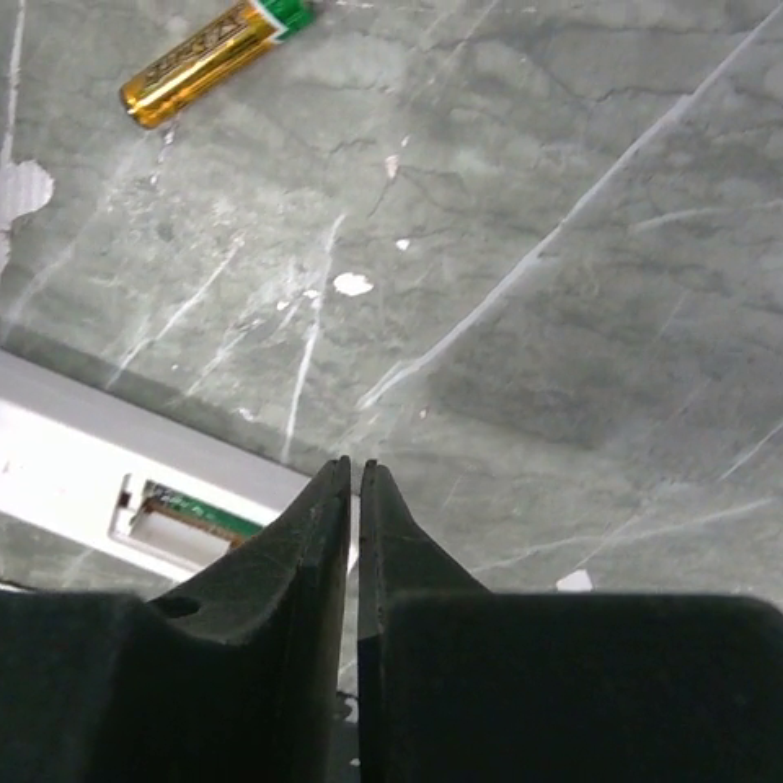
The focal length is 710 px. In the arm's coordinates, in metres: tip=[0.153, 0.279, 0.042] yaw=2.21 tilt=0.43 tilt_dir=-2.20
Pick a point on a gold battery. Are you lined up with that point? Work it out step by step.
Gold battery: pixel (227, 36)
Spot straight below the gripper: (378, 401)
Gap right in the picture ≈ -0.027 m
Gap up in the picture ≈ 0.084 m
Picture right, in the arm's axes = (cos(yaw), sin(yaw)) = (cos(2.21), sin(2.21)) = (-0.597, 0.803)
Picture up, in the arm's axes = (-sin(yaw), cos(yaw)) = (-0.803, -0.597)
Move = gap right × picture right + gap up × picture up = -0.027 × (-0.597, 0.803) + 0.084 × (-0.803, -0.597) = (-0.051, -0.072) m
New position = tip + move = (0.153, 0.279) + (-0.051, -0.072) = (0.102, 0.207) m
Length of the move = √((-0.051)² + (-0.072)²) = 0.088 m
Lined up (within 0.02 m)? 0.088 ≥ 0.02, so no
